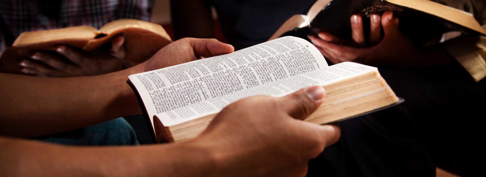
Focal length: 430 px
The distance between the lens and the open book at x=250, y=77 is 45.8 cm.
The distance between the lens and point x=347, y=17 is 59.6 cm.
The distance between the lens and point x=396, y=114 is 53.7 cm.
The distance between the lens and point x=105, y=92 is 54.6 cm.
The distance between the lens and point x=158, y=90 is 43.4 cm.
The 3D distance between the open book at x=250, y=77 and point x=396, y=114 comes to 20.6 cm.
